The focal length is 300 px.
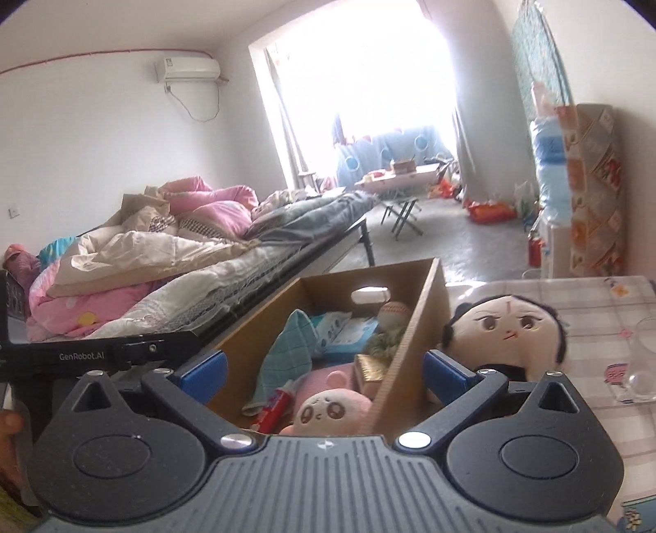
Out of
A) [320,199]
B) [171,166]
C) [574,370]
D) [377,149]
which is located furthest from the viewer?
[377,149]

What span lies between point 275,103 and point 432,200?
2165mm

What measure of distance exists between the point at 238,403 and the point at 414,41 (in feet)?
13.298

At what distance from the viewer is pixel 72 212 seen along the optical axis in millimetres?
1811

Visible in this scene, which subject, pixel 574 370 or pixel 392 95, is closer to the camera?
pixel 574 370

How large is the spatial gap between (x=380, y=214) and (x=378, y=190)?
0.533 metres

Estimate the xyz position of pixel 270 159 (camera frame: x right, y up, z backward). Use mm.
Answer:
(-626, 1339, -3243)

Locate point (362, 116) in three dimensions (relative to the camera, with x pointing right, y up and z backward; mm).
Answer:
(468, 2105, -3585)

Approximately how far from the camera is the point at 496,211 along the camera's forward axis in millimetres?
2134

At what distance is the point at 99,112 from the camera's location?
1921 millimetres

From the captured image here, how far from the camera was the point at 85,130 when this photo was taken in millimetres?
1830

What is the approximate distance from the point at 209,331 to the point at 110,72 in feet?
9.855

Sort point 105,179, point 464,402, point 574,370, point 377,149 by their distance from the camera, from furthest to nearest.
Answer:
point 377,149
point 105,179
point 574,370
point 464,402

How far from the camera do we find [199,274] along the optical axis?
76.4 centimetres

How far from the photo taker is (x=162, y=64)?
228.9cm

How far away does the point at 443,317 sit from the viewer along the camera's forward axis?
43.0 cm

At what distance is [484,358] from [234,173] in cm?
356.9

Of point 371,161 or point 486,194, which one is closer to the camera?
point 486,194

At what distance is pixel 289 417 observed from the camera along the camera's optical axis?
39.7cm

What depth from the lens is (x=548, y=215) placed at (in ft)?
3.089

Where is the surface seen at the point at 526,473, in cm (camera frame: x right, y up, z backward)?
(3.8, -3.7, -4.0)

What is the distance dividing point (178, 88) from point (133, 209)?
2.515m

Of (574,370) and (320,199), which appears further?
(320,199)
